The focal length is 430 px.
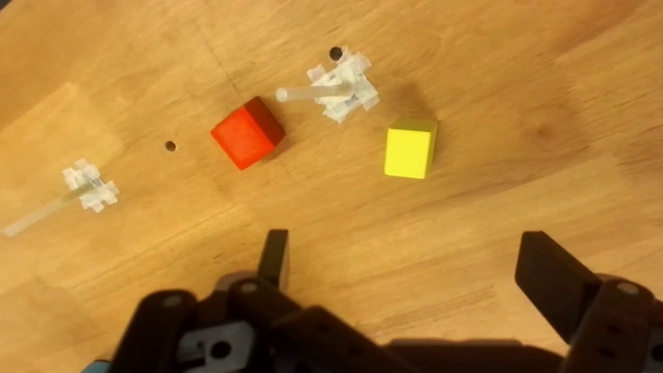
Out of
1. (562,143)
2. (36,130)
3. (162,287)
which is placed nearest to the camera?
(562,143)

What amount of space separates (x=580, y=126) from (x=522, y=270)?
0.178 m

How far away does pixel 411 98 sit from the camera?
1.003 ft

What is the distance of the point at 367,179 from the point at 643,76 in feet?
0.618

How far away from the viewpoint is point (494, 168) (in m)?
0.316

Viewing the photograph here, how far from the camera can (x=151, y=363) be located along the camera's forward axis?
85 mm

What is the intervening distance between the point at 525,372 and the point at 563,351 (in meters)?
0.345

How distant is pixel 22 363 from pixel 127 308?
0.732 ft

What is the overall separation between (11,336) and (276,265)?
57.3 centimetres

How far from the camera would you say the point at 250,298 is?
0.357 feet

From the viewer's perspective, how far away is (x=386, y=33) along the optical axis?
11.42 inches

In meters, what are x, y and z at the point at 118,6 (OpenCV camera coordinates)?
(-0.156, -0.132, 0.315)

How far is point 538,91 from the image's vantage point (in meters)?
0.288

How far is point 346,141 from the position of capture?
1.079 feet

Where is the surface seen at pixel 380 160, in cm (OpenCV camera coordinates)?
(3.7, -2.0, 33.0)

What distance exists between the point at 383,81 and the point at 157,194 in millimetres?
223

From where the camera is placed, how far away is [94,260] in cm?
43.5

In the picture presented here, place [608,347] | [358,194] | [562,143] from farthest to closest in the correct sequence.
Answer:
1. [358,194]
2. [562,143]
3. [608,347]

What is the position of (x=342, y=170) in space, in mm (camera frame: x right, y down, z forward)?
(8, -13, 340)

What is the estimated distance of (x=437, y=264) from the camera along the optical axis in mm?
361

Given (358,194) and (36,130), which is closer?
(358,194)

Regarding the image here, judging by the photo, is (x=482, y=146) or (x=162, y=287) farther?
(x=162, y=287)
